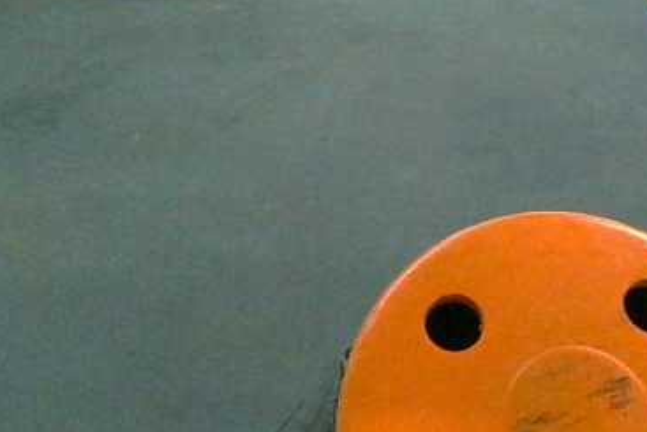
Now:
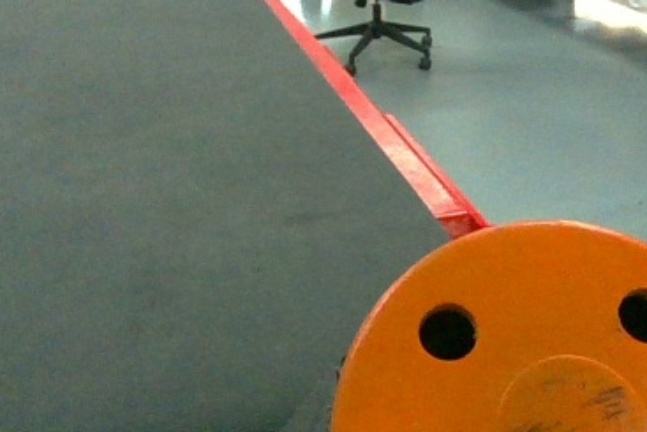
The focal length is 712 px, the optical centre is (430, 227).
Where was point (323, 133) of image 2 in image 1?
out of view
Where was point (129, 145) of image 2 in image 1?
[555, 196]
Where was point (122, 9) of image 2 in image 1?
[513, 8]
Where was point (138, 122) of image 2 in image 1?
[558, 164]
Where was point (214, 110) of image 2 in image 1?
[638, 162]
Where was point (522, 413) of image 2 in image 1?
moved
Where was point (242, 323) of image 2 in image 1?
out of view
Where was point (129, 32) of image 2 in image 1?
[525, 38]
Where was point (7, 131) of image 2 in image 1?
[426, 150]
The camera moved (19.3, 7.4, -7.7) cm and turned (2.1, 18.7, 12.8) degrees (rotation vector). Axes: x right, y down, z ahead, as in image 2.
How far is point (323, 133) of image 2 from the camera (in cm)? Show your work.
Match in image 1: out of view, so can't triangulate
Depth by eye ≈ 72.5 cm
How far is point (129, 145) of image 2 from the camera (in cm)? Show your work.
Match in image 1: (555, 196)
Lens distortion: small
Without the rotation = (555, 196) rotated by (-2.1, -18.7, -12.8) degrees = (315, 221)
Shift in x = 315 - 129 = 186 px
Pixels from centre = 315 - 430 = -115 px
Depth = (focal length · move right - pixels from centre · move ahead) / shift = (712 · 19.3 - (-115) · (-7.7)) / 186 = (13741.6 - 885.5) / 186 = 12856.1 / 186 = 69.1 cm
